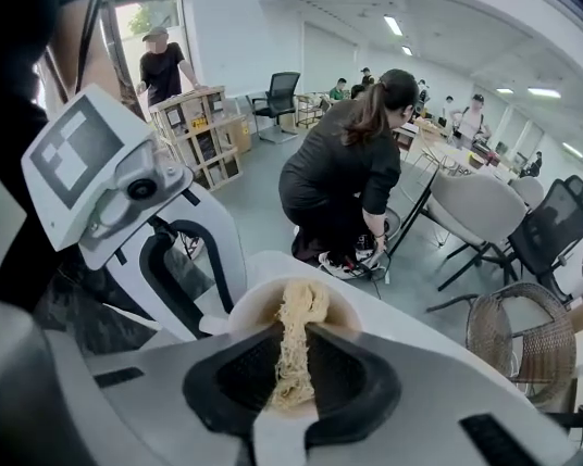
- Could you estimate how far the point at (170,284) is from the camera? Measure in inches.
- Roughly 4.3 in.
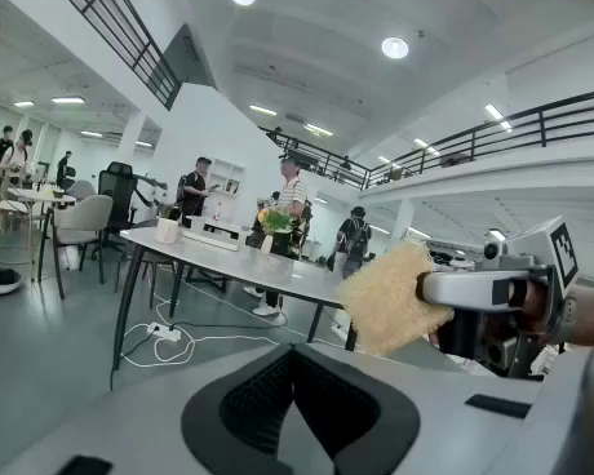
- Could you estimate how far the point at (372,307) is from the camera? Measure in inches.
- Roughly 5.5 in.
